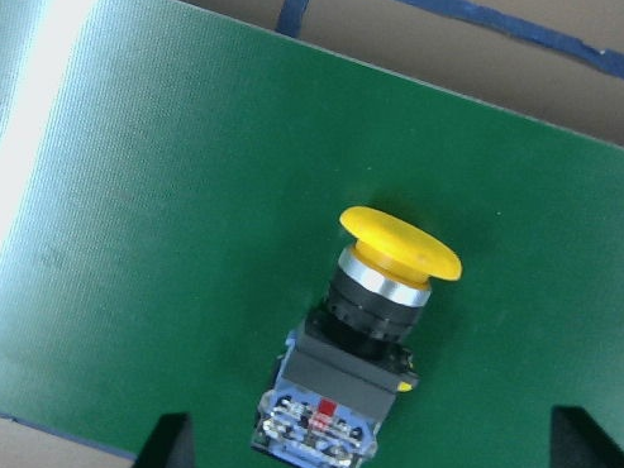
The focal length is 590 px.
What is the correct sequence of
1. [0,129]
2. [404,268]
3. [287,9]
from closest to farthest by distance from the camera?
1. [404,268]
2. [0,129]
3. [287,9]

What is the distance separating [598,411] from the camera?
200mm

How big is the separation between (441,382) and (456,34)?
14.4cm

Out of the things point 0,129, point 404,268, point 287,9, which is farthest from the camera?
point 287,9

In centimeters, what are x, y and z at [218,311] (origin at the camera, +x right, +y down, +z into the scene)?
(-3.1, 2.6, 19.9)

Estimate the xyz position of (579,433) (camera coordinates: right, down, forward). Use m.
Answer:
(0.058, 0.043, 0.129)

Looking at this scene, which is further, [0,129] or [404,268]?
[0,129]

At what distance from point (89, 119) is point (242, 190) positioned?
0.054 meters

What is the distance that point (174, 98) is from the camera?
0.187 metres

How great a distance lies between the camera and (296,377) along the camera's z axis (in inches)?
6.65

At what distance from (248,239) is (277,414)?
0.056 meters

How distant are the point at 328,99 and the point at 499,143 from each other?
5.6 centimetres

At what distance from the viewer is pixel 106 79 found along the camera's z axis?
18.7 centimetres

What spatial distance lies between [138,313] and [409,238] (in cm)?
9.4

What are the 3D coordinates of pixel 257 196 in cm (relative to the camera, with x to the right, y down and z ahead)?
(-1.8, -1.2, 19.2)

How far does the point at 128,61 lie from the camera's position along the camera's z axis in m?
0.185

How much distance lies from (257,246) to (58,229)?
6.6cm

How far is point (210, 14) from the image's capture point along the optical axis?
180mm

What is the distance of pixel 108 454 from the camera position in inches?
11.43

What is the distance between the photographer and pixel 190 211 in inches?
7.63

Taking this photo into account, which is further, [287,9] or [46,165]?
[287,9]

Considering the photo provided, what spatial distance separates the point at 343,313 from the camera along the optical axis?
0.565 feet
